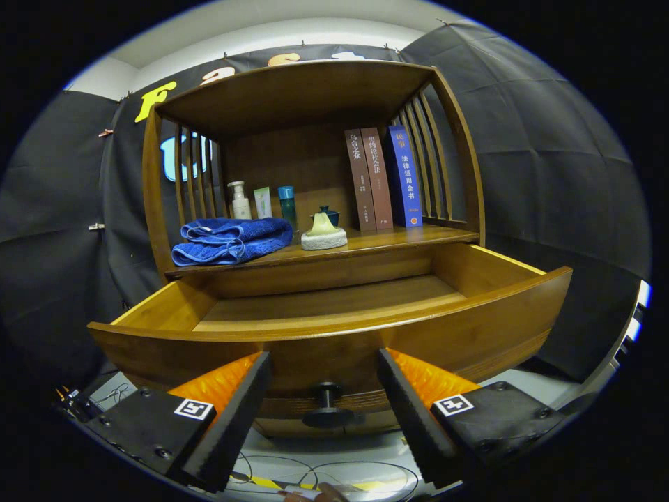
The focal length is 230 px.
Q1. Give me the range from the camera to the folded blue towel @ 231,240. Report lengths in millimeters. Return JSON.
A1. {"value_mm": 331}

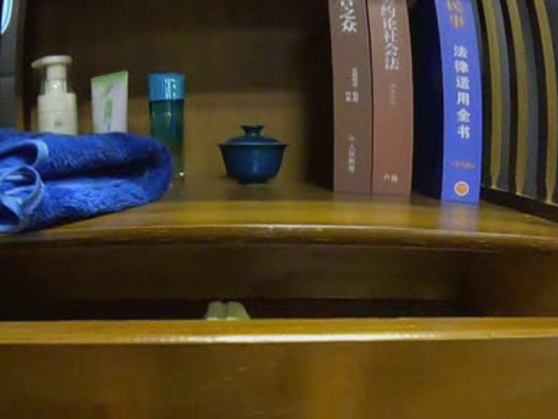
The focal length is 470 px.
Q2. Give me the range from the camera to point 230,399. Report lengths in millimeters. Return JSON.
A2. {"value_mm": 129}

